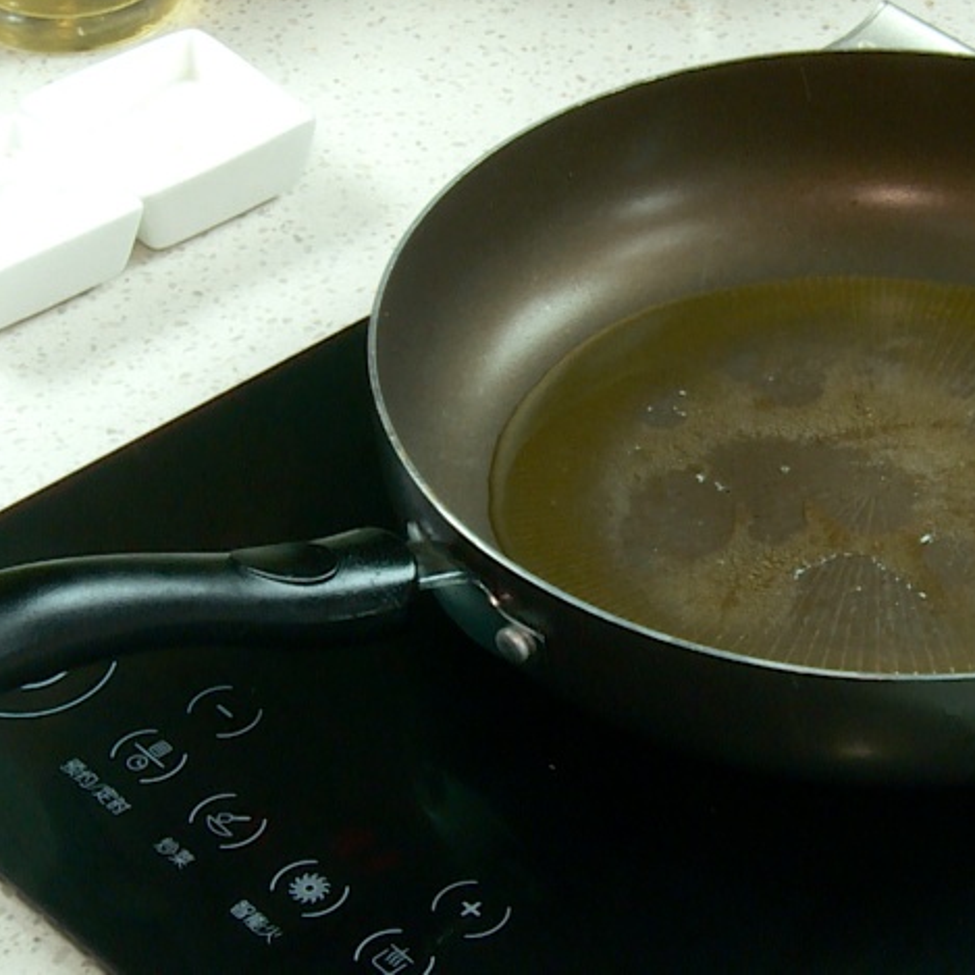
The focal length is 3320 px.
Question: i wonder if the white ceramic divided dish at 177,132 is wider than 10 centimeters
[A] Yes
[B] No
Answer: [B] No

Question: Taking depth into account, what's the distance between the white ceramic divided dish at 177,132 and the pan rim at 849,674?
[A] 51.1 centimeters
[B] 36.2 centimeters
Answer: [B] 36.2 centimeters

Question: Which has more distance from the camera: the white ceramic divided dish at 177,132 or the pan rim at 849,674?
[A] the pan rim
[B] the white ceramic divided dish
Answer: [B] the white ceramic divided dish

